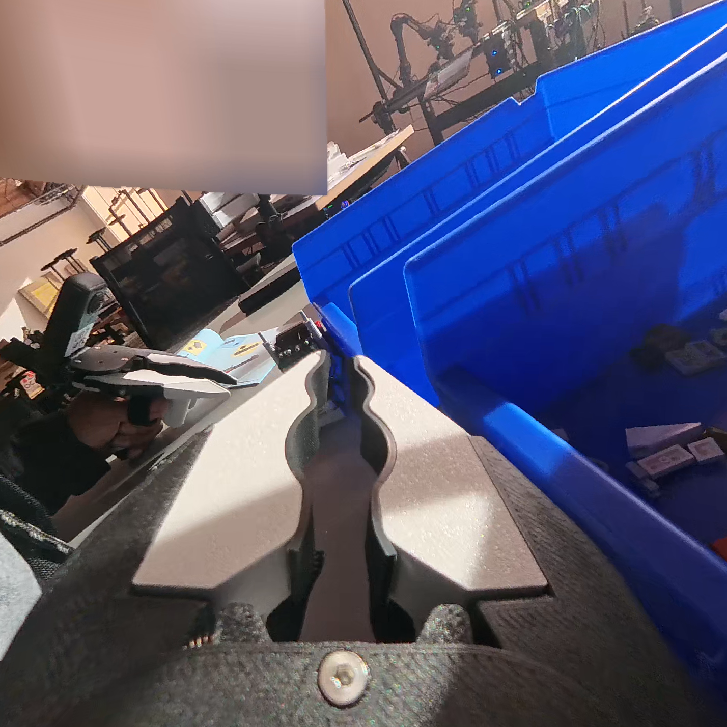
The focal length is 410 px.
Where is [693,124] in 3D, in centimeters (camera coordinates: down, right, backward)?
(-10.0, 13.9, -19.1)

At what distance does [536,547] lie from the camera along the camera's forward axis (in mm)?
71

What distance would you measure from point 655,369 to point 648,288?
0.041 metres

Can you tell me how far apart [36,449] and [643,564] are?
0.497 m

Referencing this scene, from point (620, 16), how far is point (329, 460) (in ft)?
12.845

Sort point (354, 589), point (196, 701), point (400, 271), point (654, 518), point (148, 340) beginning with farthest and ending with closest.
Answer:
point (148, 340), point (400, 271), point (354, 589), point (654, 518), point (196, 701)

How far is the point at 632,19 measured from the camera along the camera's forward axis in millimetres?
2925

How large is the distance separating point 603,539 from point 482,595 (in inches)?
2.57

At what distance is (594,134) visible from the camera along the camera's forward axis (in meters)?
0.217

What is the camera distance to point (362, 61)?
3.880 m

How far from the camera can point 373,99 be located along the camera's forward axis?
4.028 metres

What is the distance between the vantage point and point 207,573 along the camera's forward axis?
2.44 inches

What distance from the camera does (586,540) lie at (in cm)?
7.3

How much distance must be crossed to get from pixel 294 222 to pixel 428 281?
141.4cm

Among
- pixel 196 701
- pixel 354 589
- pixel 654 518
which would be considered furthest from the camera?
pixel 354 589

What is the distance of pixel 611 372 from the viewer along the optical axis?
0.220m

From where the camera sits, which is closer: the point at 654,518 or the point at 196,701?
the point at 196,701

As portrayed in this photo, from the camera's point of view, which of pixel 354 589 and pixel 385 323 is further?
pixel 385 323

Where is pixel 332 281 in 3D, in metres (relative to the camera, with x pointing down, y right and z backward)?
(-0.078, -0.033, -0.411)

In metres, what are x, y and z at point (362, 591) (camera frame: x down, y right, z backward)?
(0.108, -0.001, -0.183)

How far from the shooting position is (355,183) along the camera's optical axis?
1649mm

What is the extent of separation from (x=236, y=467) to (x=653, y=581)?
99 millimetres

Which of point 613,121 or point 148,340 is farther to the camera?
point 148,340
